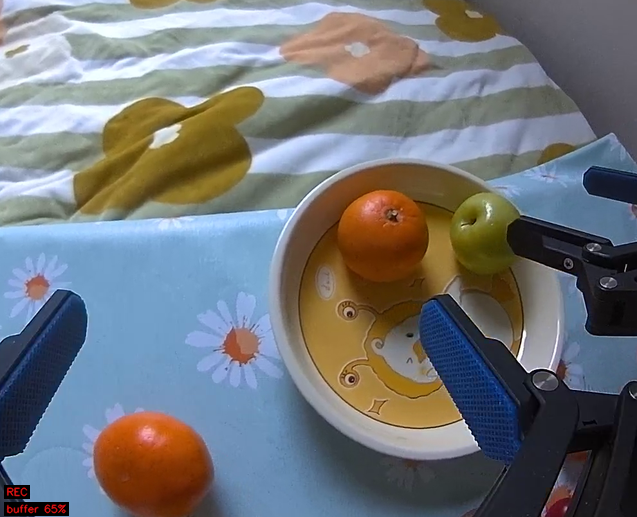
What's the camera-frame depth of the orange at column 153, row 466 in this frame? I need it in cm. The depth is 15.1 centimetres.
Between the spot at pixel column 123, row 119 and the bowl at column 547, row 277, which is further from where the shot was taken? The spot at pixel column 123, row 119, it's more distant.
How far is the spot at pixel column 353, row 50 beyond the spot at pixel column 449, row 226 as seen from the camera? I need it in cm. Just about 38.9 centimetres.
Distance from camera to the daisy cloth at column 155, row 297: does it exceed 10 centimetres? Yes
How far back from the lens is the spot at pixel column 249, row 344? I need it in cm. Maybe 23.6 centimetres.
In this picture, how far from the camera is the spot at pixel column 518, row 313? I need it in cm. About 26.2 centimetres.
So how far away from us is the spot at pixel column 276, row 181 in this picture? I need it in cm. Roughly 51.6 centimetres from the viewpoint.
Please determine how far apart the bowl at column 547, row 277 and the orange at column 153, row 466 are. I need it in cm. It's about 26.5 centimetres.
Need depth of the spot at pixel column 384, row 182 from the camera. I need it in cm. Looks like 27.7 centimetres.
